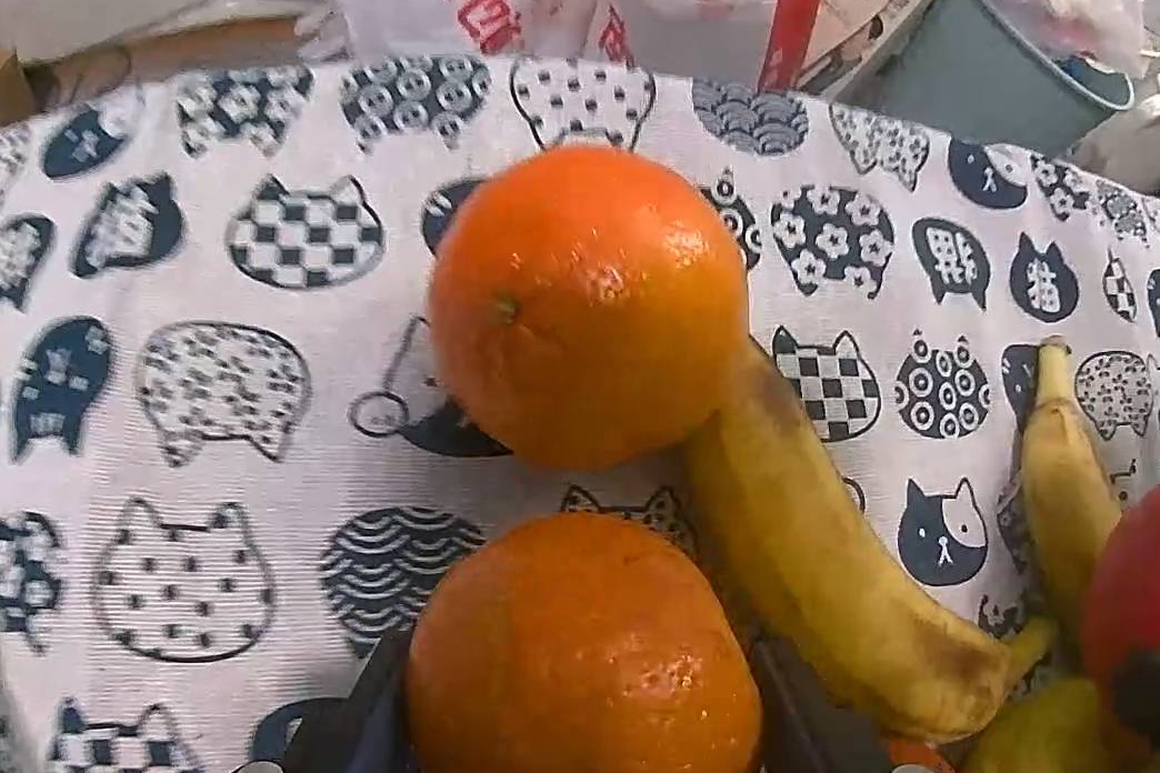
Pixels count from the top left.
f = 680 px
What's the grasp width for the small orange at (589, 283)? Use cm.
6.2 cm
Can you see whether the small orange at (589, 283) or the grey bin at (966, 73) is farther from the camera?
the grey bin
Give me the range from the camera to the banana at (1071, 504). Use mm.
176 mm
